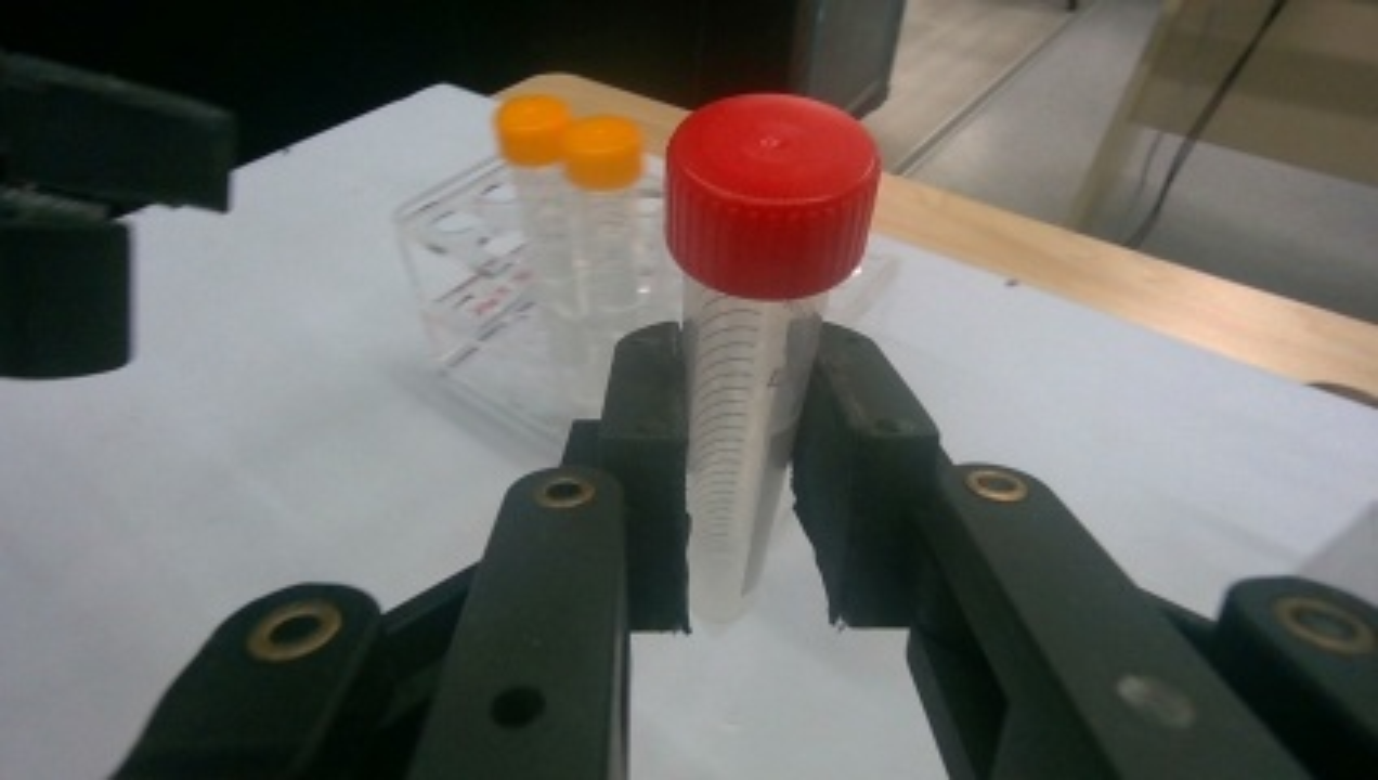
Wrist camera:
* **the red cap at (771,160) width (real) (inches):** 0.7
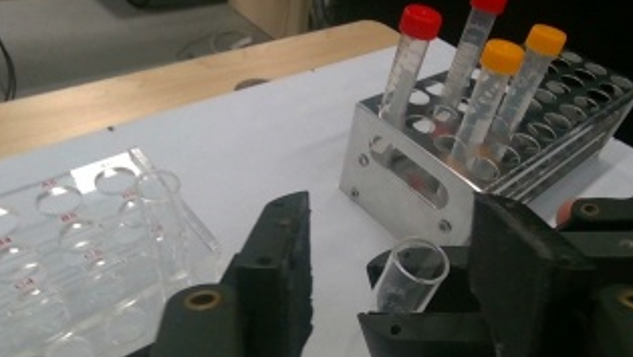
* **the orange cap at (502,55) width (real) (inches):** 0.8
